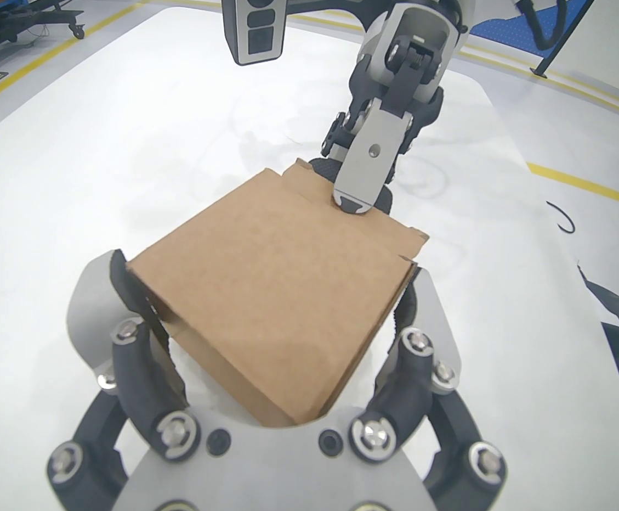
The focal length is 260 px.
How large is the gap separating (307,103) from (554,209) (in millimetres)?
1576

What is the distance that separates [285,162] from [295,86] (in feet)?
0.520

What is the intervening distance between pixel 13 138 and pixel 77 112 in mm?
64

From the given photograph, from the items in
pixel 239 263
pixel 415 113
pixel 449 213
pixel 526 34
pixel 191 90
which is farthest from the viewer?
pixel 526 34

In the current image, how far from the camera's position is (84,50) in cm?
147.7

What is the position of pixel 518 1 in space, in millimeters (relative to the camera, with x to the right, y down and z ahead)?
(117, -140, 141)

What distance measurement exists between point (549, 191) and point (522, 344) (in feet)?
5.552

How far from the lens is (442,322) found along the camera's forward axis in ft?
0.324

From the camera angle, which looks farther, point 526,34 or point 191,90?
point 526,34

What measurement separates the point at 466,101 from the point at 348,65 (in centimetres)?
19.4

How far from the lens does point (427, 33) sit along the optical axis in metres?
0.144

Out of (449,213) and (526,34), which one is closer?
(449,213)

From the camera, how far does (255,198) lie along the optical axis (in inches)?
4.68

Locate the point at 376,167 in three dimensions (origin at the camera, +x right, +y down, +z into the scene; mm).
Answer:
(32, -42, 129)

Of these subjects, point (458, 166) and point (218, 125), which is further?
point (458, 166)

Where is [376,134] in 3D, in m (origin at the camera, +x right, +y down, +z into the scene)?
(0.032, -0.057, 0.128)

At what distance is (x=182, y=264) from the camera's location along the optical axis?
94 millimetres

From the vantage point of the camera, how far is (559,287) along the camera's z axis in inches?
9.57

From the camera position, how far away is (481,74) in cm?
219.6

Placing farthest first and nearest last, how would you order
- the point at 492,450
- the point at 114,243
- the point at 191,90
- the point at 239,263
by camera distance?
1. the point at 191,90
2. the point at 114,243
3. the point at 239,263
4. the point at 492,450

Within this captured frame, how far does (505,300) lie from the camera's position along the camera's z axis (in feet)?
0.724

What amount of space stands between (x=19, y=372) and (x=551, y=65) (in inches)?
154.62

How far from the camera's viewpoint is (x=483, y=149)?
35.2cm
